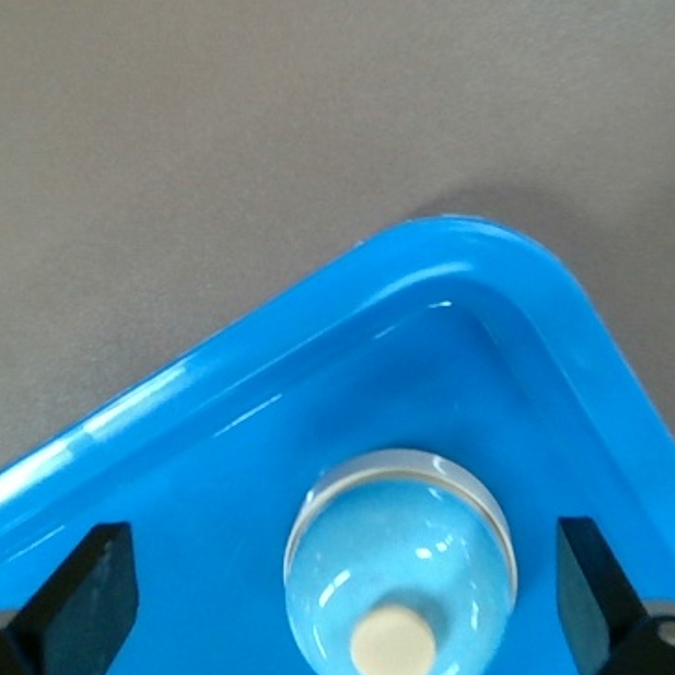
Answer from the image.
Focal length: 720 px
Q1. What is the remaining forward travel for the fingers to reach the tray at (425, 381)? A rough figure will do.
A1. 4 centimetres

Q2. Would you say the end effector should go up or down, in its camera view, to point directly at the tray at (425, 381)?
A2. up

Q3. side-to-side offset of the tray at (425, 381) from fingertips
A rough figure will do.
A3. right 2 centimetres

